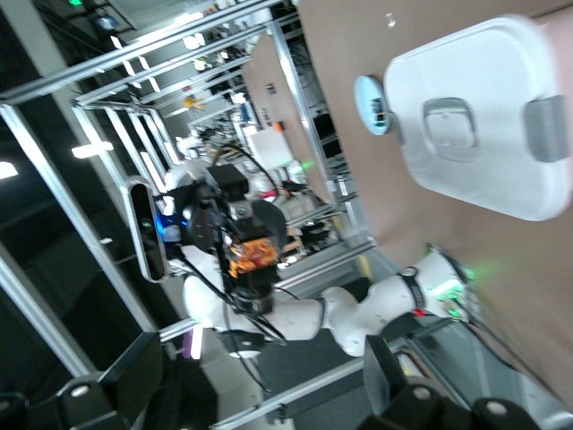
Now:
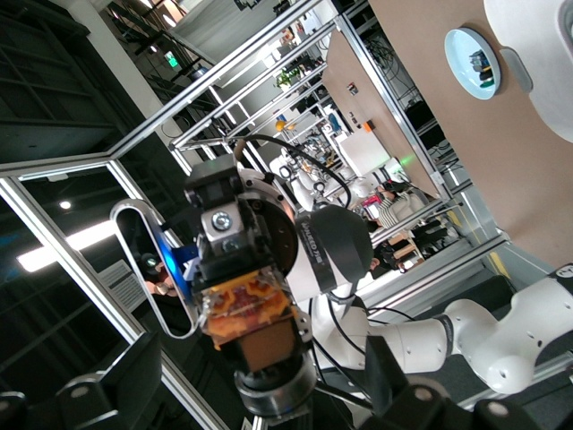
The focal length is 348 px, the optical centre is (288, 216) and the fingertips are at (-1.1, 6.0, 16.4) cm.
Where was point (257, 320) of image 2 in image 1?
[260, 263]
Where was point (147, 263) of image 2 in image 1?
[142, 225]
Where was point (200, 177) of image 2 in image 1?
[227, 178]
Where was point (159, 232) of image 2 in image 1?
[153, 203]
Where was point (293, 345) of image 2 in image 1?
[272, 278]
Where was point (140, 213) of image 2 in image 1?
[146, 188]
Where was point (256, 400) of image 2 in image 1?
[244, 303]
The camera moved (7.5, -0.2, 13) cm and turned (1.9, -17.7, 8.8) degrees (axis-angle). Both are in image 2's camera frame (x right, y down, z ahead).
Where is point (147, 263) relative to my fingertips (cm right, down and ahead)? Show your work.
In image 1: (142, 225)
Lens distortion: small
Corrected for the turn = (142, 225) rotated by (-1.9, 17.7, -8.8) degrees = (260, 248)
Shift in x = 260 - 147 = 113 px
Pixels from centre = 260 - 288 = -28 px
Depth = (focal length * move right - pixels from centre * move ahead) / shift = (348 * 7.5 - (-28) * 13) / 113 = (2610 - (-364)) / 113 = 2974 / 113 = 26.3 cm
Right of the camera ≈ -10.8 cm
Down from the camera ≈ 3.6 cm
Offset = (right, down, depth) - fingertips = (-10.8, 3.6, 26.3) - (-1.1, 6.0, 16.4) = (-9.7, -2.4, 9.9) cm
Between the fingers? no
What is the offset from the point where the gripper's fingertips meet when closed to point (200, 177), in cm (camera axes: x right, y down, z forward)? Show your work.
In image 1: (227, 178)
Lens distortion: small
Corrected for the turn = (227, 178) rotated by (-1.9, 17.7, -8.8) degrees = (331, 191)
Shift in x = 331 - 200 = 131 px
Pixels from centre = 331 - 288 = 43 px
Depth = (focal length * move right - pixels from centre * move ahead) / shift = (348 * 7.5 - 43 * 13) / 131 = (2610 - 559) / 131 = 2051 / 131 = 15.7 cm
Right of the camera = (x - centre x) * depth / focal length = (200 - 288) * 15.7 / 348 = -4.0 cm
Down from the camera = (y - centre y) * depth / focal length = (177 - 216) * 15.7 / 348 = -1.8 cm
Offset = (right, down, depth) - fingertips = (-4.0, -1.8, 15.7) - (-1.1, 6.0, 16.4) = (-2.9, -7.8, -0.7) cm
Between the fingers? no
